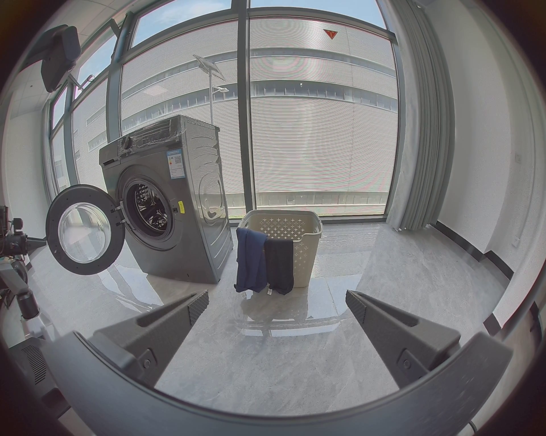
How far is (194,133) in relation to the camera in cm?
51.3

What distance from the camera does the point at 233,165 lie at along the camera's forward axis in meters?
1.192

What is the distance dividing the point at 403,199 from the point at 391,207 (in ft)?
0.578

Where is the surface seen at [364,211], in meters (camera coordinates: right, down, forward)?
(1.004, -0.065, 1.455)

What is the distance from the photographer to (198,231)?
605mm

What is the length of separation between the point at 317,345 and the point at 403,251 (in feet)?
3.289

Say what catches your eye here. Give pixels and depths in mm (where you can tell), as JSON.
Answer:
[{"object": "basket", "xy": [296, 238]}, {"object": "clothes", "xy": [261, 267], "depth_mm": 610}]

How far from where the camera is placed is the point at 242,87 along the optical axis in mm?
841

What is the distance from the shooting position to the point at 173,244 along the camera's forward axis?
2.116ft

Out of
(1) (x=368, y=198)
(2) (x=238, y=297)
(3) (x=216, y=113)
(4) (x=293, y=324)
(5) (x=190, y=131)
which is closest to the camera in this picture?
(5) (x=190, y=131)

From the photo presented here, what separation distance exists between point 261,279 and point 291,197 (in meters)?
0.909

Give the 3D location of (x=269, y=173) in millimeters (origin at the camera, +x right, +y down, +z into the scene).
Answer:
(-34, -397, 1272)

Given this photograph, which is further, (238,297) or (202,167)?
(238,297)

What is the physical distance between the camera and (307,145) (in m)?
1.162

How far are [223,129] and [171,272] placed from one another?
111.4 cm

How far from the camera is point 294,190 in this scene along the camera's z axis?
1.342 m

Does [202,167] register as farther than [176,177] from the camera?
Yes

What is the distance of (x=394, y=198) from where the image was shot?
1160 millimetres
